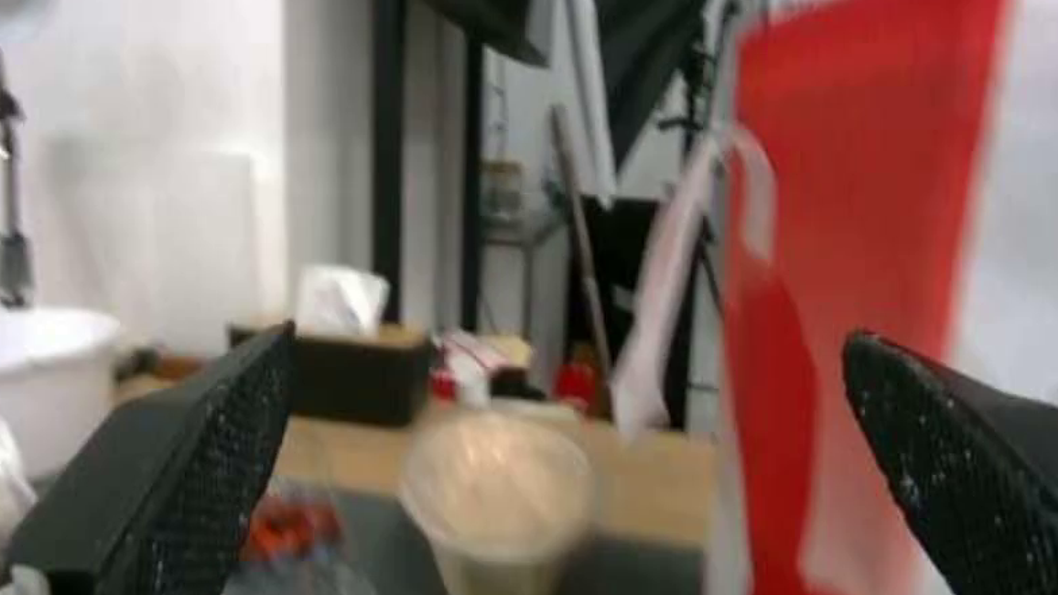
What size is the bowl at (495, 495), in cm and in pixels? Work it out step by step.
Real size ≈ 15.7 cm
Opposite edges: (446, 588), (534, 424)
Size in the image = √((534 - 446)² + (588 - 424)²) = 186 px
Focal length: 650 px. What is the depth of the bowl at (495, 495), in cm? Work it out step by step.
Distance = focal length · real size / size in the image = 650 · 15.7 / 186 = 54.9 cm
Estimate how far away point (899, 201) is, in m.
0.17
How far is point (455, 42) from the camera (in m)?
1.34
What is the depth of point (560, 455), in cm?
56.4
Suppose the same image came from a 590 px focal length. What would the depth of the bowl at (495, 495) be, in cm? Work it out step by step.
Distance = focal length · real size / size in the image = 590 · 15.7 / 186 = 49.8 cm
